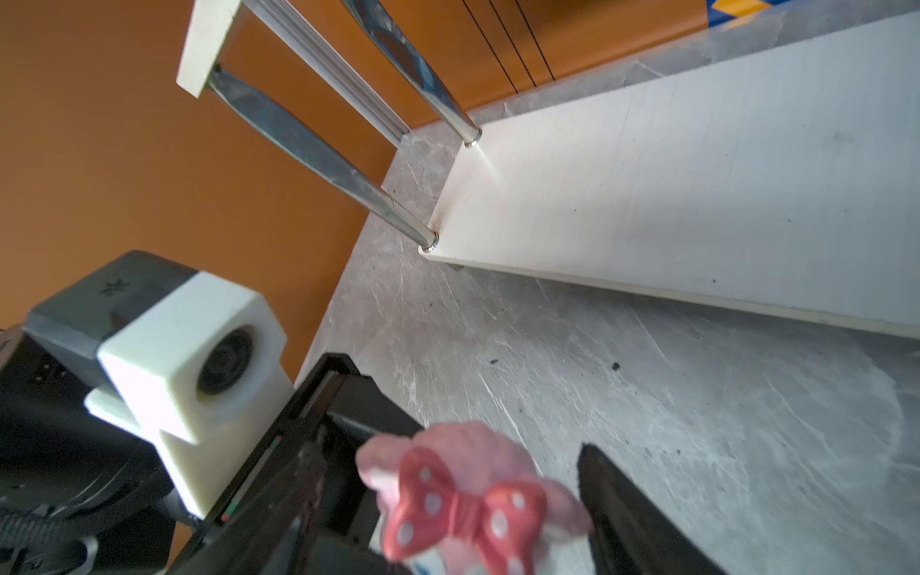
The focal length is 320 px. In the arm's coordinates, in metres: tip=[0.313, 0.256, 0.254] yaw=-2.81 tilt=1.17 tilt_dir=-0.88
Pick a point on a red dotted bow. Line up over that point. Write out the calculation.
Red dotted bow: pixel (463, 502)
Spot straight below the gripper: (445, 462)
Offset right in the image ~ 0.008 m
Offset up in the image ~ -0.009 m
Image right, in the arm's axes = (cos(yaw), sin(yaw)) = (cos(-2.81), sin(-2.81)) = (-0.946, -0.326)
Image up, in the arm's axes = (-sin(yaw), cos(yaw)) = (0.326, -0.946)
Move = offset right * image right + offset up * image up = 0.008 * (-0.946, -0.326) + (-0.009) * (0.326, -0.946) = (-0.011, 0.006) m
New position = tip + move = (0.313, 0.256) + (-0.011, 0.006) = (0.302, 0.262) m
Length of the move = sqrt((-0.011)**2 + 0.006**2) = 0.013 m
Already lined up (within 0.02 m)? 0.013 < 0.02, so yes
